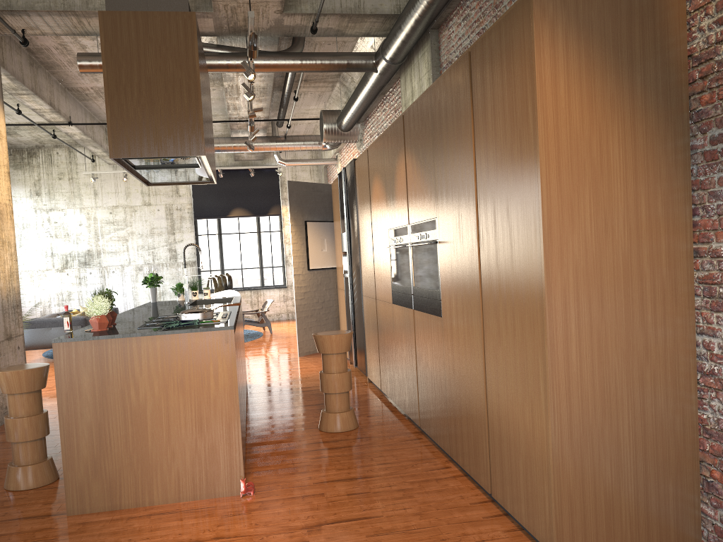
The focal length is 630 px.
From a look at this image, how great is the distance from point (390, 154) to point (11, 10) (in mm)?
4555

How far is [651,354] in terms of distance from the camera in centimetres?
333

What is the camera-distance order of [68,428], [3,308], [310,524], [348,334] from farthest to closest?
[3,308] > [348,334] > [68,428] > [310,524]

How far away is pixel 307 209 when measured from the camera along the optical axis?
11.4 m

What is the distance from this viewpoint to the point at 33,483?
16.5 ft

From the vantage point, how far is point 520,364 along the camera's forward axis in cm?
357

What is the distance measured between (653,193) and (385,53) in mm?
5480

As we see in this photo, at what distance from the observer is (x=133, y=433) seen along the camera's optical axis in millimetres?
4482

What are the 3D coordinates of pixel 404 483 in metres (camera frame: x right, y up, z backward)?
(0.32, -1.44, -4.67)

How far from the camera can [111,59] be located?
441cm

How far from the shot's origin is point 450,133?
4.50 metres

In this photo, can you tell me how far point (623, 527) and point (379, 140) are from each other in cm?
468

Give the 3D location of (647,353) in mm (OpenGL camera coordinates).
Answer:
(1519, -334, -3329)

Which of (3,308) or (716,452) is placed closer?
(716,452)

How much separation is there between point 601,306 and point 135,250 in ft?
53.3

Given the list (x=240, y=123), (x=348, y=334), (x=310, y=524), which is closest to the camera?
(x=310, y=524)

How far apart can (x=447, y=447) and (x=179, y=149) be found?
3099mm

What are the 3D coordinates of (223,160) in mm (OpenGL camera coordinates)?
(-3947, 3737, -17896)

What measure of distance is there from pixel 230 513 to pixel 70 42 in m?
8.39

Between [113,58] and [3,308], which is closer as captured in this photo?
[113,58]

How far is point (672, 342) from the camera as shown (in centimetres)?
335

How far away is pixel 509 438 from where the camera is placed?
3798 millimetres

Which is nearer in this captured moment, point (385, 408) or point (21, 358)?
point (385, 408)
